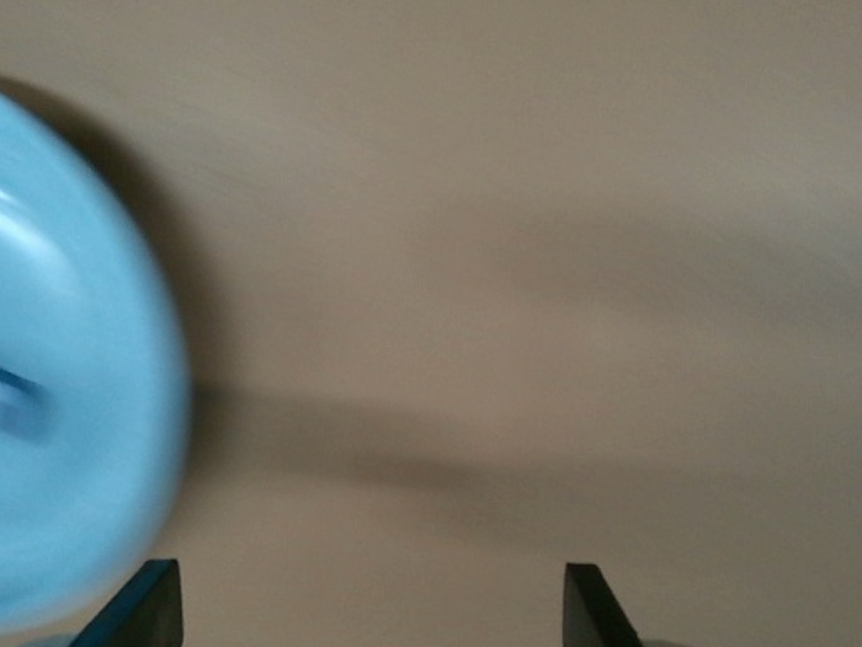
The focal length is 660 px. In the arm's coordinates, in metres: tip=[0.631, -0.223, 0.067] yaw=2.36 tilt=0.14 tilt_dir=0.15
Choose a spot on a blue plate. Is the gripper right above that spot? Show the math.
Blue plate: at (27, 371)
Spot straight below the gripper: (400, 486)
Offset right in the picture ~ -0.131 m
Offset up in the picture ~ 0.044 m
Picture right, in the arm's axes = (cos(yaw), sin(yaw)) = (cos(2.36), sin(2.36)) = (-0.710, 0.704)
Picture up, in the arm's axes = (-sin(yaw), cos(yaw)) = (-0.704, -0.710)
Move = offset right * picture right + offset up * picture up = -0.131 * (-0.710, 0.704) + 0.044 * (-0.704, -0.710) = (0.062, -0.123) m
Target = tip + move = (0.631, -0.223) + (0.062, -0.123) = (0.693, -0.346) m
Distance to move = sqrt(0.062**2 + (-0.123)**2) = 0.138 m
Lined up (within 0.02 m)? 0.138 >= 0.02, so no
